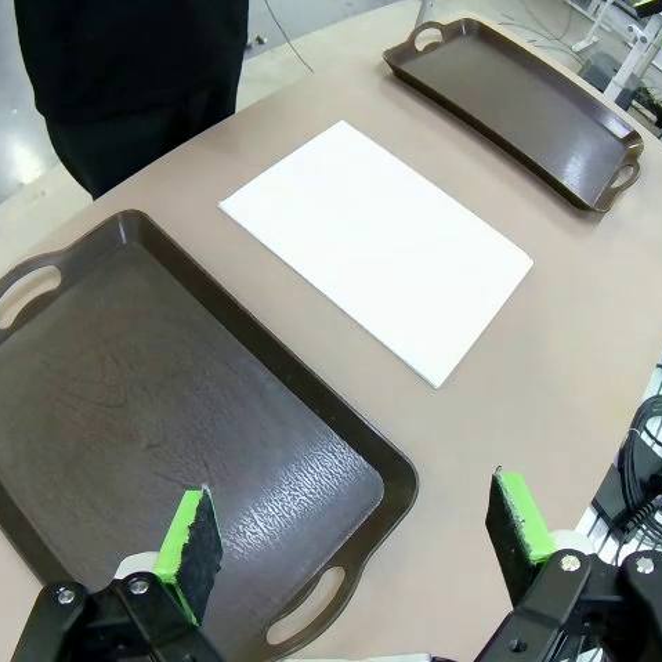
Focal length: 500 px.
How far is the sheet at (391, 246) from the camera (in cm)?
56.5
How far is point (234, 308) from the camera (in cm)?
45.0
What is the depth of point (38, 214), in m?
1.532
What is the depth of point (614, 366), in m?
0.527
